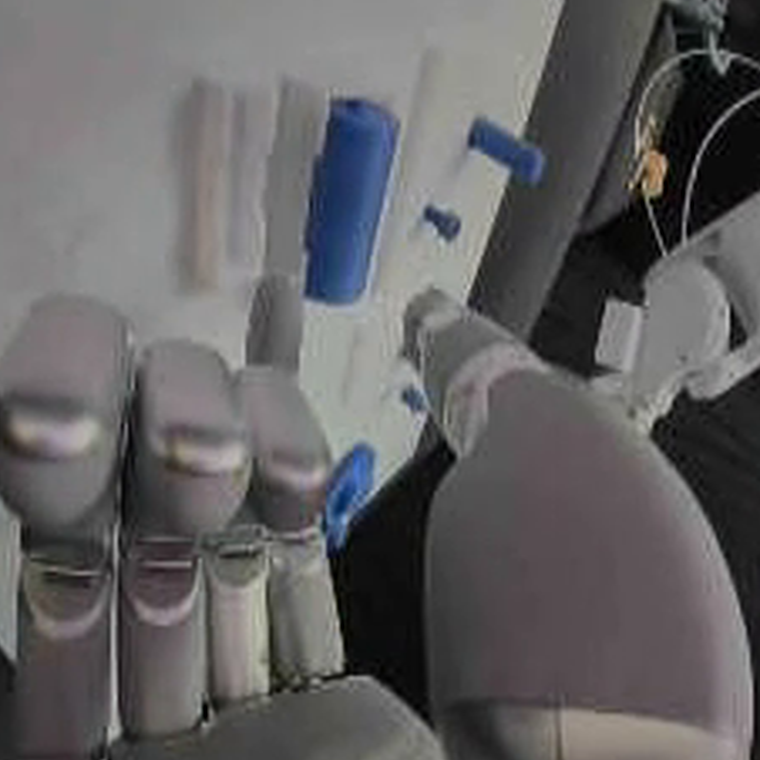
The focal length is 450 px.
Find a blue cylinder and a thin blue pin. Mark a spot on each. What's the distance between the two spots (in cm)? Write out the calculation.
Blue cylinder: pixel (361, 139), depth ≈ 13.4 cm
Thin blue pin: pixel (519, 156), depth ≈ 21.1 cm
Difference in the image plane ≈ 9.6 cm
Depth difference = 21.1 − 13.4 = 7.7 cm
Distance = √(difference in the image plane² + depth difference²) = √(9.6² + 7.7²) = 12.3 cm
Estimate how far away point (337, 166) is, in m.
0.139
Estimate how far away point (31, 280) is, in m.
0.104
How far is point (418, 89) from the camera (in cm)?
18.2
